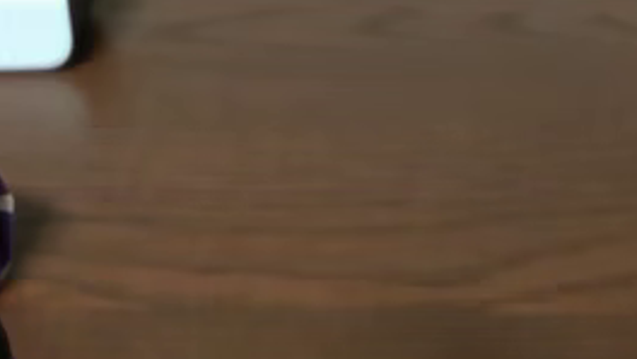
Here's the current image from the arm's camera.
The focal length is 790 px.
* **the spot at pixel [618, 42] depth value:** 509 millimeters
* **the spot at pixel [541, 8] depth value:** 552 millimeters
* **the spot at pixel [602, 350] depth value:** 305 millimeters
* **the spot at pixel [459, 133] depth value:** 426 millimeters
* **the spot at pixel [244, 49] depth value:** 508 millimeters
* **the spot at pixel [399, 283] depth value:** 339 millimeters
